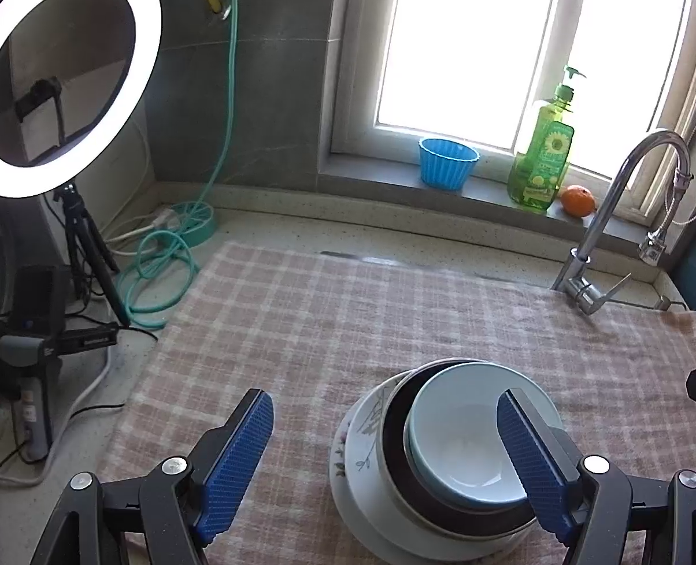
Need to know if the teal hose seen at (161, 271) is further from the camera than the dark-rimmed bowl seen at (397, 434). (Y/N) Y.
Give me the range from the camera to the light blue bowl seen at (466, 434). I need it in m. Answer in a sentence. The range from the camera to the light blue bowl seen at (466, 434) is 0.212 meters.
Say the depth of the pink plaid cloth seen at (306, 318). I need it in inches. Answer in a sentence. The pink plaid cloth seen at (306, 318) sits 16.9 inches from the camera.
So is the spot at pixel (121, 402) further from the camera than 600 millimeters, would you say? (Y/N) N.
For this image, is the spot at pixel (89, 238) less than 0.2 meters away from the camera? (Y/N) N.
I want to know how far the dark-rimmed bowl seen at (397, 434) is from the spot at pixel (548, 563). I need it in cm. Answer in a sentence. The real-world distance between the dark-rimmed bowl seen at (397, 434) and the spot at pixel (548, 563) is approximately 22.3 centimeters.
